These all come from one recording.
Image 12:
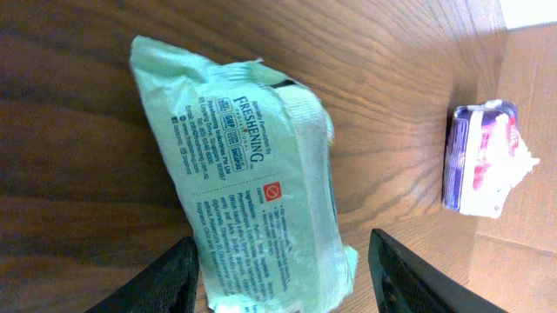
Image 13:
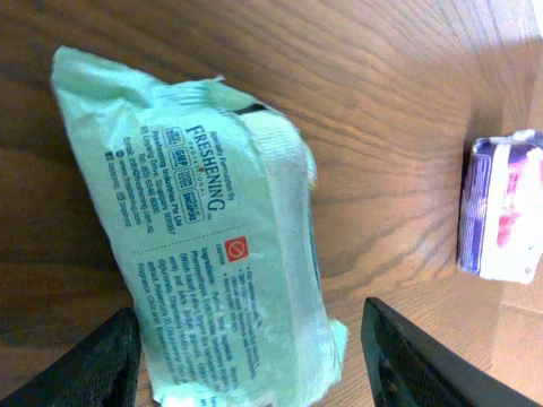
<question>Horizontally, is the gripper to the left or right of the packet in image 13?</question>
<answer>left</answer>
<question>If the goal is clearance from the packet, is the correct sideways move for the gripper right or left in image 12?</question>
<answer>left</answer>
